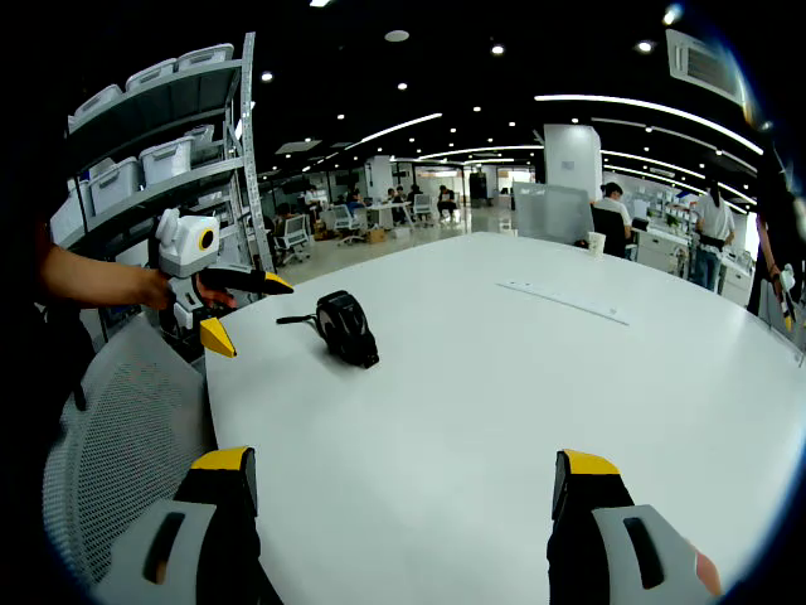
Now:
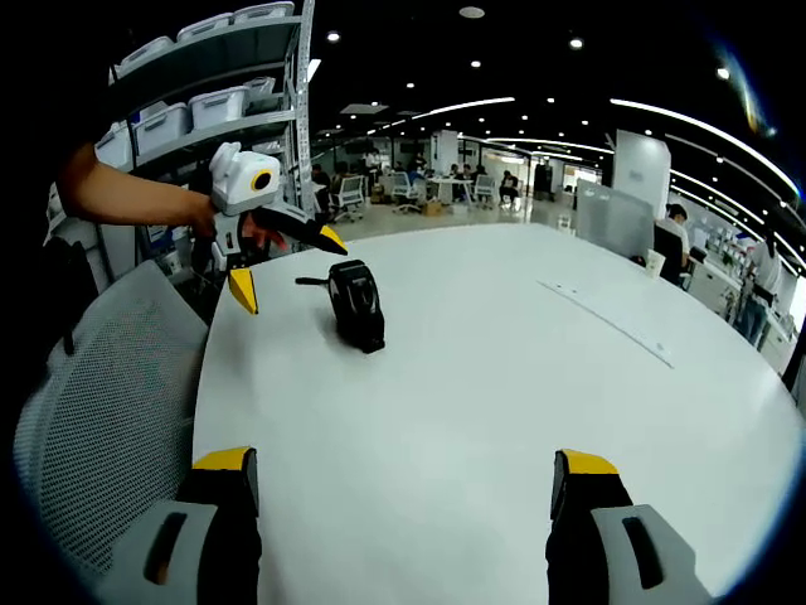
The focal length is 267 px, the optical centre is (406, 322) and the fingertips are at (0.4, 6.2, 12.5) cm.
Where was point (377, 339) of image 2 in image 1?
[371, 355]
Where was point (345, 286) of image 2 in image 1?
[337, 314]
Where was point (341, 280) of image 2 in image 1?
[332, 309]
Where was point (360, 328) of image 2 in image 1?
[355, 348]
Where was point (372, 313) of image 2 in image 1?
[362, 334]
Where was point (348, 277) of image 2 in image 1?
[338, 306]
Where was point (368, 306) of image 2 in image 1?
[359, 328]
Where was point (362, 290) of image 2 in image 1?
[353, 314]
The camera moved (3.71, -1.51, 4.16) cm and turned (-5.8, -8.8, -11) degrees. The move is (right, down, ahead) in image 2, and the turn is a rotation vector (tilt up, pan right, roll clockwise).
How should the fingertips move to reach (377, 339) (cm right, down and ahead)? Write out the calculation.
Match in image 1: (371, 355)
Lens distortion: small
Corrected for the turn = (371, 355) rotated by (5.8, 8.8, 11) degrees = (409, 324)
Disparity in x = 409 - 377 = 32 px
Pixels from centre = 409 - 406 = 3 px
Depth = (focal length × move right - pixels from centre × move ahead) / disparity = (267 × 3.71 - 3 × 4.16) / 32 = (990.57 - 12.48) / 32 = 978.09 / 32 = 30.6 cm
Right of the camera = (x - centre x) × depth / focal length = (377 - 406) × 30.6 / 267 = -3.3 cm
Down from the camera = (y - centre y) × depth / focal length = (339 - 322) × 30.6 / 267 = 1.9 cm
From the fingertips = (right, down, depth) - fingertips = (-3.3, 1.9, 30.6) - (0.4, 6.2, 12.5) = (-3.7, -4.3, 18.1) cm
Between the fingers? no
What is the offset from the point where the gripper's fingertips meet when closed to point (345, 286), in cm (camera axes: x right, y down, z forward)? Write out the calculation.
Match in image 1: (337, 314)
Lens distortion: small
Corrected for the turn = (337, 314) rotated by (5.8, 8.8, 11) degrees = (384, 278)
Disparity in x = 384 - 345 = 39 px
Pixels from centre = 384 - 406 = -22 px
Depth = (focal length × move right - pixels from centre × move ahead) / disparity = (267 × 3.71 - (-22) × 4.16) / 39 = (990.57 - (-91.52)) / 39 = 1082.09 / 39 = 27.7 cm
Right of the camera = (x - centre x) × depth / focal length = (345 - 406) × 27.7 / 267 = -6.3 cm
Down from the camera = (y - centre y) × depth / focal length = (286 - 322) × 27.7 / 267 = -3.7 cm
From the fingertips = (right, down, depth) - fingertips = (-6.3, -3.7, 27.7) - (0.4, 6.2, 12.5) = (-6.7, -9.9, 15.2) cm
Between the fingers? no
